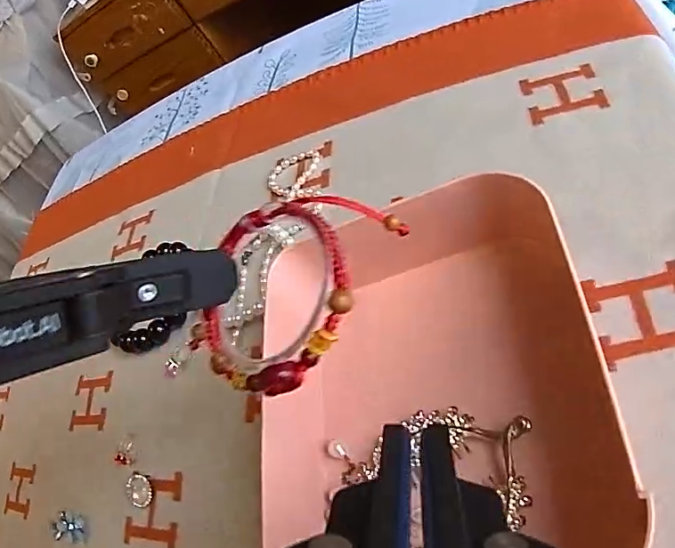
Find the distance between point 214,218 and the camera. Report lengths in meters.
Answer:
0.383 meters.
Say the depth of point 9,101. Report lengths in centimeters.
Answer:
115.0 centimeters.
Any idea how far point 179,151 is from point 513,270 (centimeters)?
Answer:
34.8 centimeters.
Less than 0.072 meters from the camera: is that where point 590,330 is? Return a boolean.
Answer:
False
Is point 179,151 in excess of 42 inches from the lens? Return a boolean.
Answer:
False
